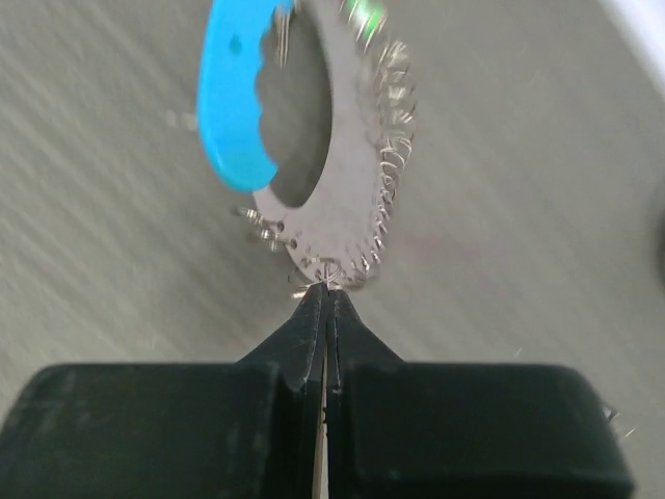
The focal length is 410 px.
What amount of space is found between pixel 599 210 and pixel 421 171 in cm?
15.4

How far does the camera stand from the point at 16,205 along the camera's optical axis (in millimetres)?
188

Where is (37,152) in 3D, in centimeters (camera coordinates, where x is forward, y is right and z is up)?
(19.2, -14.1, 4.6)

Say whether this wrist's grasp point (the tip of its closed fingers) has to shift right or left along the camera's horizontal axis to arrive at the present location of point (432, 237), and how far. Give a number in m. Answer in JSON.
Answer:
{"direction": "right", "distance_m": 0.065}

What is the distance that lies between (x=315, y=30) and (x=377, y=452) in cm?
25.5

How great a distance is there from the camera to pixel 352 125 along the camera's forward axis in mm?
230

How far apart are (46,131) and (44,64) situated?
0.03 m

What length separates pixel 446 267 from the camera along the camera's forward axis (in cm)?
26.0

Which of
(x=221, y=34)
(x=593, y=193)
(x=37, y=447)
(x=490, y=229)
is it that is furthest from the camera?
(x=593, y=193)

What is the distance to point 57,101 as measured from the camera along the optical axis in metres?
0.20

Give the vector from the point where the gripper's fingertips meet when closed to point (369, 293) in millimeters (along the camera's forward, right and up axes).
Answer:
(93, 24, -9)

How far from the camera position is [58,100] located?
196 millimetres

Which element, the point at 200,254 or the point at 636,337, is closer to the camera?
the point at 200,254

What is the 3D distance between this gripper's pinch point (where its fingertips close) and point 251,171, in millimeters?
56

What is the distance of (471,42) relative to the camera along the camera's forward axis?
0.904ft

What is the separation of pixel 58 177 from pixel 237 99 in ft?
0.35

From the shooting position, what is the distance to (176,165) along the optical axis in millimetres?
212

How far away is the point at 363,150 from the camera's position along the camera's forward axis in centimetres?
22.9

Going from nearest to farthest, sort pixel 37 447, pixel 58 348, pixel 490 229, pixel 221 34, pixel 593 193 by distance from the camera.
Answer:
1. pixel 37 447
2. pixel 221 34
3. pixel 58 348
4. pixel 490 229
5. pixel 593 193

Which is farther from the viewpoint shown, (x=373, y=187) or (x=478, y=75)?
(x=478, y=75)

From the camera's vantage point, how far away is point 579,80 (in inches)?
12.03

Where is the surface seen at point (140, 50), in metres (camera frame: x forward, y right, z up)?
(0.209, -0.100, 0.103)

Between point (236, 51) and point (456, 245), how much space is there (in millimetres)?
175

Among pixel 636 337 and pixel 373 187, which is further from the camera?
pixel 636 337

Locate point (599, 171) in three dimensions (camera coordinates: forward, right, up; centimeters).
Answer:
(30.7, 20.2, 5.9)

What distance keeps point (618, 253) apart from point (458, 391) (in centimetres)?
34.6

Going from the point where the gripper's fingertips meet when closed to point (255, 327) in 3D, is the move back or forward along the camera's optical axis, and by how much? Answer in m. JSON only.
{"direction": "forward", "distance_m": 0.071}
